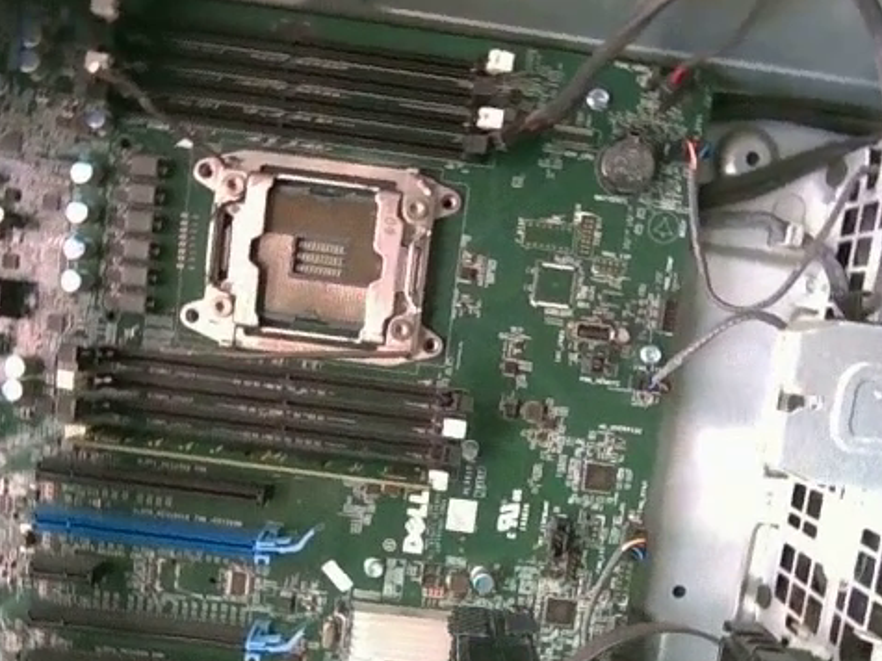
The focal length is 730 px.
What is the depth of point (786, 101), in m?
0.295
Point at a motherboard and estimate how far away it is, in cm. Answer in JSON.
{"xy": [307, 344], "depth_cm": 28.8}
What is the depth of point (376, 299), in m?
0.283
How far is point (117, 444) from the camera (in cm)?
28.7
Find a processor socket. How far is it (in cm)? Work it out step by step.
Location: (320, 242)
Edges: (208, 246), (426, 271)
Size in pixels = √((426 − 208)² + (271 − 246)²) = 219 px
True size ≈ 8.4 cm
Distance = focal length × true size ÷ size in pixels = 730 × 8.4 ÷ 219 = 28.0 cm
